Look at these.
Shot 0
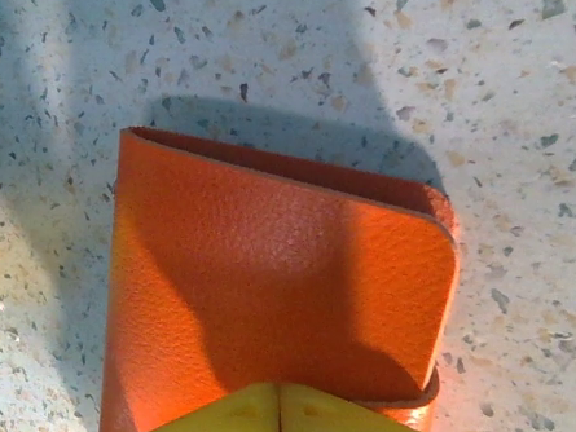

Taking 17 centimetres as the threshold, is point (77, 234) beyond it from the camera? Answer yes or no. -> no
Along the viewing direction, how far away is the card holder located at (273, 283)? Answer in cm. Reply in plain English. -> 9.2 centimetres, roughly.
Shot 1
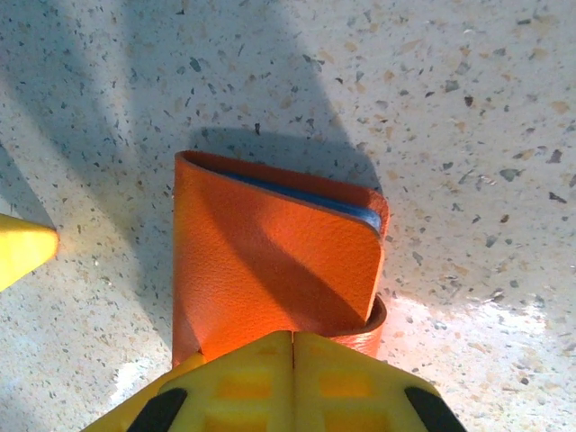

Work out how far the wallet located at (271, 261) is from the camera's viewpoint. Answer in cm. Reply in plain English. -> It's 10.4 centimetres away.
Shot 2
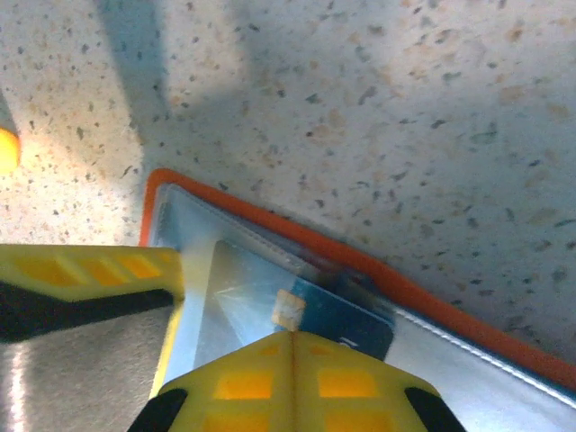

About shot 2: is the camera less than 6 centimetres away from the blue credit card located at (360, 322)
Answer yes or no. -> no
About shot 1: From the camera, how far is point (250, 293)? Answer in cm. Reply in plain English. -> About 11.1 centimetres from the camera.
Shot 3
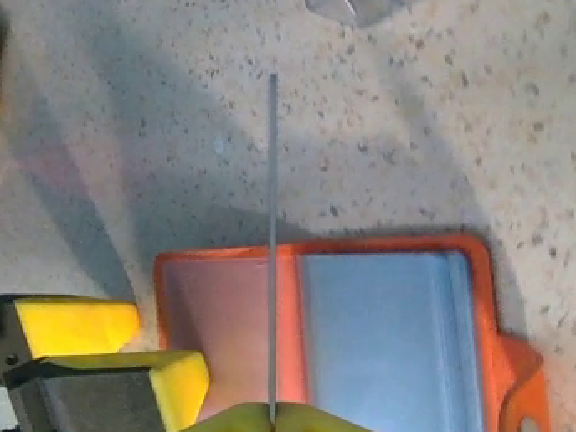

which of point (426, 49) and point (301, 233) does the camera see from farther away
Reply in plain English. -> Point (301, 233) is further away.
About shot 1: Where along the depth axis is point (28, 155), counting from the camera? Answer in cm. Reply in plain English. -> That's 16.0 centimetres.
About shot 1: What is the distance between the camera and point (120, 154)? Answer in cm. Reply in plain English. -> It's 13.7 centimetres away.
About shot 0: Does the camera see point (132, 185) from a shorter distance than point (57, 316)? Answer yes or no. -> yes
